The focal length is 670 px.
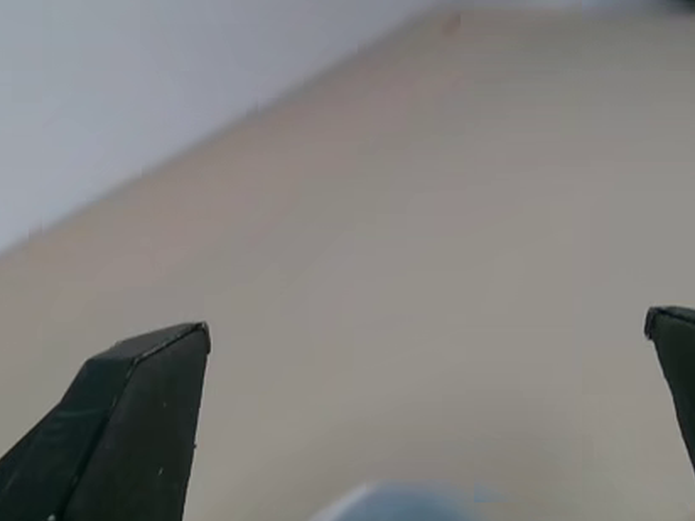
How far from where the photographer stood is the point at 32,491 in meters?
0.062

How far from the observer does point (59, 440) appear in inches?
2.66

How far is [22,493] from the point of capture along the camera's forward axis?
0.062 metres

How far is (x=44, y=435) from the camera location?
0.069 meters

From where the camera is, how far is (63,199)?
57.3 cm

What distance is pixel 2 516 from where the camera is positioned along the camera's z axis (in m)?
0.061

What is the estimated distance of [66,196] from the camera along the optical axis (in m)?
0.574

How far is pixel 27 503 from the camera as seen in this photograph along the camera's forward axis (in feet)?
0.201
